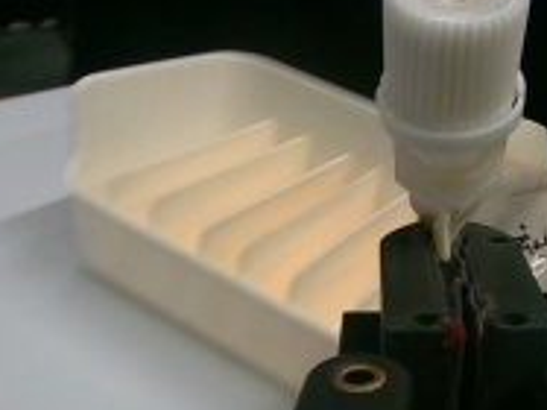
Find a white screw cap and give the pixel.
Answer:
(454, 33)

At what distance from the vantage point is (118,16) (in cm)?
142.1

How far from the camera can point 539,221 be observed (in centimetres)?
11.1

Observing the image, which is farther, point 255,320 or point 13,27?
point 13,27

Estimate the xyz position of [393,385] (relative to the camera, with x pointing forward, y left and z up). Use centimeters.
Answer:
(6.6, -1.3, -1.9)

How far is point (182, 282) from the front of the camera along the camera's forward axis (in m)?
0.289

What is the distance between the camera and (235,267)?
11.07 inches

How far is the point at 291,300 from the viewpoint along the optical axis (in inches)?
10.35

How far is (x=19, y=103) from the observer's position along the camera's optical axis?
0.506 metres

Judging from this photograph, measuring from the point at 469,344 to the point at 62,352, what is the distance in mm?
248

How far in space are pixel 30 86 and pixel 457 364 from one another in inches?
87.30

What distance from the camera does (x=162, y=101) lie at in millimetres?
361

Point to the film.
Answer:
[542,226]

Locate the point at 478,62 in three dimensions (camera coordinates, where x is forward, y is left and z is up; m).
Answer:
(0.069, -0.023, 0.016)

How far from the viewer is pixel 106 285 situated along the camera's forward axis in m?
0.334

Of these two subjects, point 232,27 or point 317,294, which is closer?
point 317,294

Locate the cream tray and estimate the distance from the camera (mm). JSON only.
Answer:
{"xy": [203, 221], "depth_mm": 305}

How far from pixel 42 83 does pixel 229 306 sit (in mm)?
2054

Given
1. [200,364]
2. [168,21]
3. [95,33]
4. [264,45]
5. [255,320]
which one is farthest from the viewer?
[95,33]

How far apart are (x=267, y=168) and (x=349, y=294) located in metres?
0.093
